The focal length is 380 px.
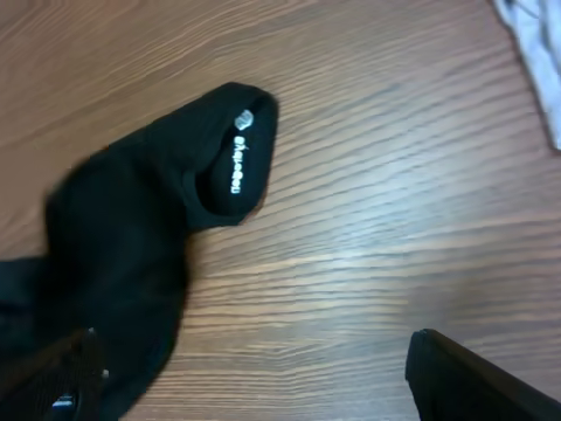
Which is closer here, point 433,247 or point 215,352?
point 433,247

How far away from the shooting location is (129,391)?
1.186 ft

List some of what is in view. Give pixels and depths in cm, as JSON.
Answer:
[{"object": "small white logo", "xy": [237, 154], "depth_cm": 33.7}]

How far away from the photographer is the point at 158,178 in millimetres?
356

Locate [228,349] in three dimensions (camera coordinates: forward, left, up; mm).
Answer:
(343, 48, -126)

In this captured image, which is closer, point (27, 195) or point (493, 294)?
point (493, 294)

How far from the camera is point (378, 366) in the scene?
11.79 inches

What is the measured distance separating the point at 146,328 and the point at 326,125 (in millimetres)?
252

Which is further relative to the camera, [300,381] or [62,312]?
[62,312]

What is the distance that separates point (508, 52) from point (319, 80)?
0.452ft

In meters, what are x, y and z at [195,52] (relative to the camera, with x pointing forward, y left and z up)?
(0.369, 0.084, 0.157)

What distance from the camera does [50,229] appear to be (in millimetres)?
408

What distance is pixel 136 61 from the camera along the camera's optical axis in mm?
395

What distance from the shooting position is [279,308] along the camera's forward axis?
328 mm

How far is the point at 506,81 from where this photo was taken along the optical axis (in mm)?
279

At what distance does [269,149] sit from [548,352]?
0.251m

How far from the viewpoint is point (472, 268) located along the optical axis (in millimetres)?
281

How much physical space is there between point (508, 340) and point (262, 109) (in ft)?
0.842
